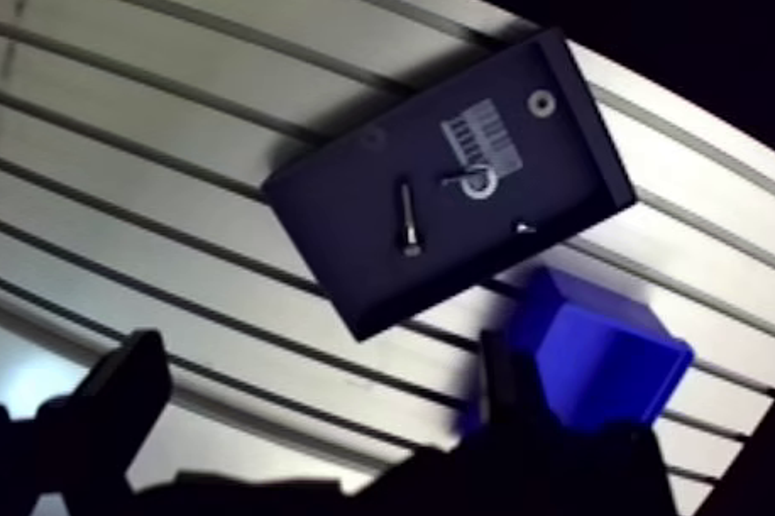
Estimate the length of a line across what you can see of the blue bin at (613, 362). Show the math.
Real size ≈ 12.0 cm
Opposite edges: (512, 321), (669, 396)
Size in the image = sqrt((669 - 512)^2 + (396 - 321)^2) = 174 px
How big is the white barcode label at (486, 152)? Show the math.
Real size ≈ 4.7 cm
Opposite edges: (465, 111), (498, 176)
Size in the image = sqrt((498 - 465)^2 + (176 - 111)^2) = 73 px
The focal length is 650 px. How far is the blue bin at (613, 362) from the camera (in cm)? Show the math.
Depth = focal length * real size / size in the image = 650 * 12.0 / 174 = 44.8 cm
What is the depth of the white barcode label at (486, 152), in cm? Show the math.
Depth = focal length * real size / size in the image = 650 * 4.7 / 73 = 41.8 cm
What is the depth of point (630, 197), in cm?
40.2
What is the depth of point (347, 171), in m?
0.42
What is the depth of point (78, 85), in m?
0.39
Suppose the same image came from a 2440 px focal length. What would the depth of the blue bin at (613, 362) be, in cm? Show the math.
Depth = focal length * real size / size in the image = 2440 * 12.0 / 174 = 168.3 cm
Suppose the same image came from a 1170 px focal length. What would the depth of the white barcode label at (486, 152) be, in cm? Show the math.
Depth = focal length * real size / size in the image = 1170 * 4.7 / 73 = 75.3 cm
